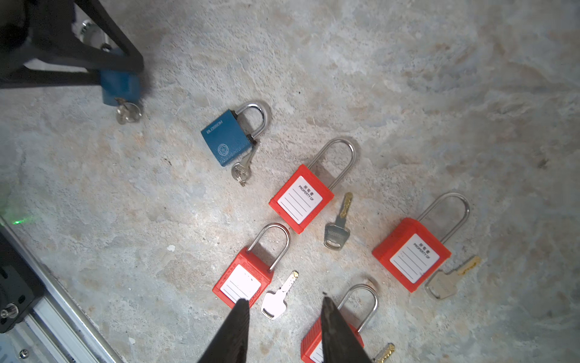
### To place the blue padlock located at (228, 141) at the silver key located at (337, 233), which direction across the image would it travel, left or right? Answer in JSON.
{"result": "right"}

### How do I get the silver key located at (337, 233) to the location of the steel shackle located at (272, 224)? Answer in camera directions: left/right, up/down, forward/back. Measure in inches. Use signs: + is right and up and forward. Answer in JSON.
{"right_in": -2.4, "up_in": 0.3, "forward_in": -0.1}

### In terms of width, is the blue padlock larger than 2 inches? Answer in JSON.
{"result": false}

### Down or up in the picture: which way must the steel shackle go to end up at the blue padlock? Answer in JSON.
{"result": "up"}

